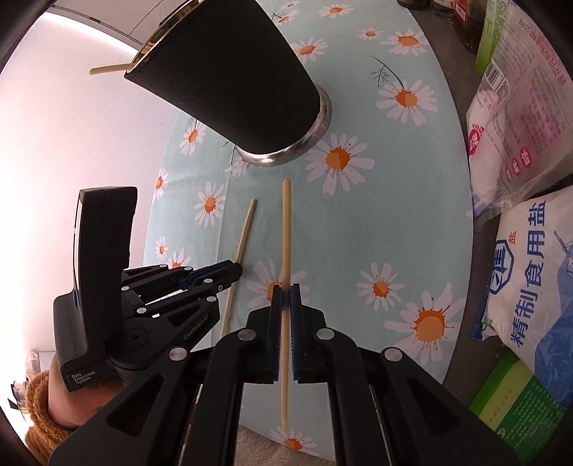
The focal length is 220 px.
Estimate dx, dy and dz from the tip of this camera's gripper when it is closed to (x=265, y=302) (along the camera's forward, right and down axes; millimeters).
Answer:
(72, -19, 24)

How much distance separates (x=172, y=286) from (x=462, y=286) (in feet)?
0.787

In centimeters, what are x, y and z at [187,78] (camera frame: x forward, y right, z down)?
(9.9, -6.0, -9.8)

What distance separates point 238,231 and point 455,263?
203 millimetres

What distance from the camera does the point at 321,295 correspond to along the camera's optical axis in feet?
0.584

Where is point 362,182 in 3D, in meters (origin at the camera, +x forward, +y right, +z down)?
(0.172, 0.065, -0.046)

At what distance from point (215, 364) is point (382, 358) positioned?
5.7 cm

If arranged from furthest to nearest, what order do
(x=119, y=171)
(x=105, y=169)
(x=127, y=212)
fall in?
(x=119, y=171) > (x=105, y=169) > (x=127, y=212)

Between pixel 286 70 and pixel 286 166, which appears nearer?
pixel 286 70

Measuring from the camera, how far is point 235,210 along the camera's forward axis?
230 mm

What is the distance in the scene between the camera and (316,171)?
0.628 ft

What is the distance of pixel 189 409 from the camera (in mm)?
52

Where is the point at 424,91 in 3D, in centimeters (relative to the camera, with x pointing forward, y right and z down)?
(14.5, 13.6, -14.2)

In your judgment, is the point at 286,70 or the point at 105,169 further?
the point at 105,169

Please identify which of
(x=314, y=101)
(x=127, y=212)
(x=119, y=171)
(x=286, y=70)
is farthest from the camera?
(x=119, y=171)

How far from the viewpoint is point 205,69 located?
9.6 centimetres

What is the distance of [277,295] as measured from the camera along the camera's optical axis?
109mm

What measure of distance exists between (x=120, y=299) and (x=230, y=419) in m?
0.082

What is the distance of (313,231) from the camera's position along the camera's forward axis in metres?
0.187

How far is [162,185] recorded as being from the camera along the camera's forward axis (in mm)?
312

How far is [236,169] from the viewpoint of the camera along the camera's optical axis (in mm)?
237

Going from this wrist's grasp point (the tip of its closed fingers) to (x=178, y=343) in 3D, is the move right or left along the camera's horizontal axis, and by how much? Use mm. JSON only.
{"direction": "left", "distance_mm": 60}

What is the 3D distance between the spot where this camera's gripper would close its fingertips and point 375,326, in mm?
82

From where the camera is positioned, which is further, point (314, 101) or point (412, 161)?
point (314, 101)

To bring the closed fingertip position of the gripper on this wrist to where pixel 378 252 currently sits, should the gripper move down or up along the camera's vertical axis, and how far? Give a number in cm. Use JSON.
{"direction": "up", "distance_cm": 2.5}

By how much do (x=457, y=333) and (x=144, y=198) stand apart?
1581mm

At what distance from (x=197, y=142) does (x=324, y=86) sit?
194mm
